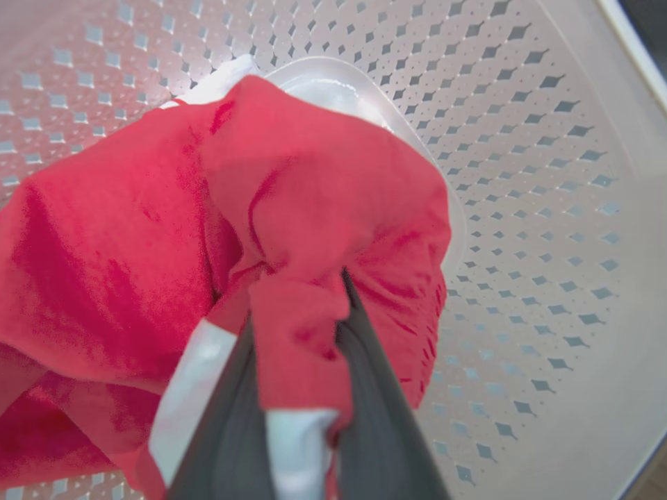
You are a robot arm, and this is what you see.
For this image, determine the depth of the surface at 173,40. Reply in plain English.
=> It's about 4.7 in away.
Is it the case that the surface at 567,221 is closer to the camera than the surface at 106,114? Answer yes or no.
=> No
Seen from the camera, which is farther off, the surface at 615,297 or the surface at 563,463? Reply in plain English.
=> My answer is the surface at 615,297.
